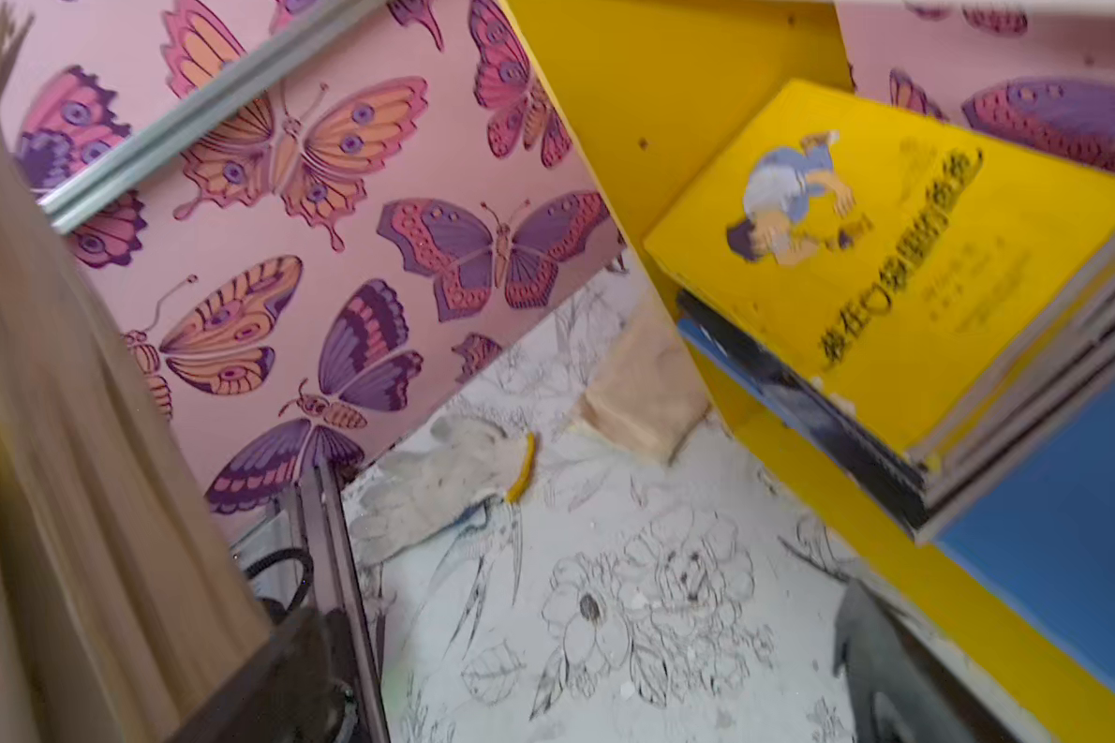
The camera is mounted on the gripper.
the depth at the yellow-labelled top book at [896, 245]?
Approximately 31.2 cm.
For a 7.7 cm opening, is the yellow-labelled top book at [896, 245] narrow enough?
No.
